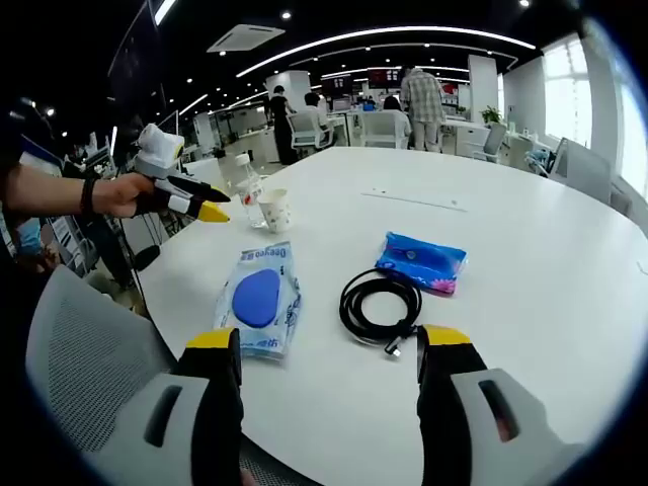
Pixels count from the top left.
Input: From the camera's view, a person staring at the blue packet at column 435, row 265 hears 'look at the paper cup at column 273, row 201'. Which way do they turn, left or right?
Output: left
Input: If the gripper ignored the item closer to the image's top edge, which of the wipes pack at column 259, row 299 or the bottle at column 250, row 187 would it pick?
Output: the wipes pack
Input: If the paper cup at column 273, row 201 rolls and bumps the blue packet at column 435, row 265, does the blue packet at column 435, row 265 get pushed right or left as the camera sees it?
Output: right
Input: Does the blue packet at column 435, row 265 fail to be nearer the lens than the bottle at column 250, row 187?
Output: no
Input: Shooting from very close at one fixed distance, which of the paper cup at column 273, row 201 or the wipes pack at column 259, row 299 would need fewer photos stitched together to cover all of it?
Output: the paper cup
